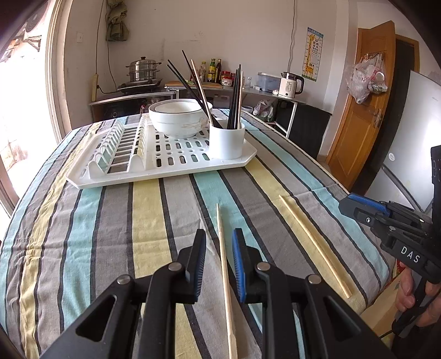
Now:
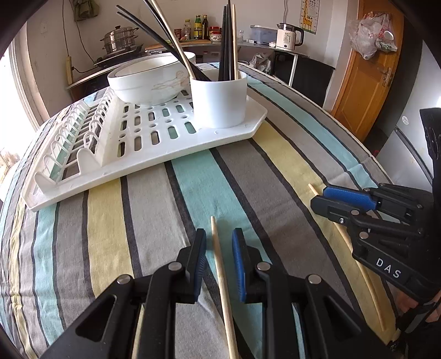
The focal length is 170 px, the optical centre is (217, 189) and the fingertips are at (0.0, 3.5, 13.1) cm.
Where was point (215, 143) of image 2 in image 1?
[221, 167]
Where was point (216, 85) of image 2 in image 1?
[225, 131]
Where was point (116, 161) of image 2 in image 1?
[156, 168]
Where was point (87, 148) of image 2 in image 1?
[138, 155]
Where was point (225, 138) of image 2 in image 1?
[227, 165]
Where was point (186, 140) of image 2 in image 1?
[203, 163]
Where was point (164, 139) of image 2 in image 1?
[189, 161]
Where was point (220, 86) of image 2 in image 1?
[228, 133]
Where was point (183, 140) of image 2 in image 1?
[201, 163]
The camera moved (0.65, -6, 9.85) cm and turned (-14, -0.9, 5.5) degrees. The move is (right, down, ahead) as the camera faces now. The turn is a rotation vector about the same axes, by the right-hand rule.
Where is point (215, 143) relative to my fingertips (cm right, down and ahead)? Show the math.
Match in image 1: (221, 167)
Lens distortion: small
Corrected for the turn = (221, 167) rotated by (14, 0.9, -5.5) degrees = (220, 122)
Shift in y = 122 - 143 = -21 px
Pixels from centre = 122 - 189 = -67 px
Depth = (focal length · move down - pixels from centre · move ahead) / shift = (170 · (-6) - (-67) · 9.85) / (-21) = (-1020 - (-659.95)) / (-21) = -360.05 / (-21) = 17.1 cm
Right of the camera ≈ -0.2 cm
Down from the camera ≈ -4.8 cm
Offset = (right, down, depth) - fingertips = (-0.2, -4.8, 17.1) - (0.0, 3.5, 13.1) = (-0.2, -8.3, 4.0) cm
Would the fingertips close on that exact spot? no
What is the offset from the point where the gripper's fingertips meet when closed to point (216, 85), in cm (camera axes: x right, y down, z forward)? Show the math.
Match in image 1: (225, 131)
Lens distortion: too large to triangulate
Estimated depth ≈ 14.7 cm
Right of the camera ≈ -0.1 cm
Down from the camera ≈ -10.5 cm
Offset = (right, down, depth) - fingertips = (-0.1, -10.5, 14.7) - (0.0, 3.5, 13.1) = (-0.1, -14.0, 1.6) cm
Would the fingertips close on that exact spot? no
